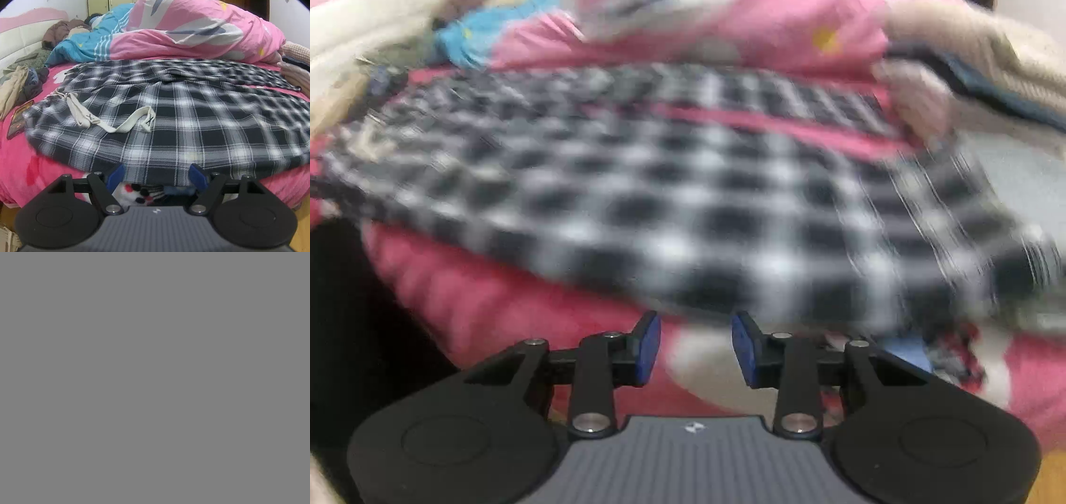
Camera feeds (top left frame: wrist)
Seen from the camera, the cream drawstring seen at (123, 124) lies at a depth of 18.8 centimeters.
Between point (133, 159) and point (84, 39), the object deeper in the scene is point (84, 39).
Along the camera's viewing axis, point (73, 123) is 20.2 centimeters out.
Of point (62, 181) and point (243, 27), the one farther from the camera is point (243, 27).
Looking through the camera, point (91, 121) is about 19.9 centimeters away.
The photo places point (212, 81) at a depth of 31.1 centimeters.
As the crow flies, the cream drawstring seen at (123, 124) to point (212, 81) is 24.3 centimeters.
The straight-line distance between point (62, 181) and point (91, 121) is 13.1 centimeters.
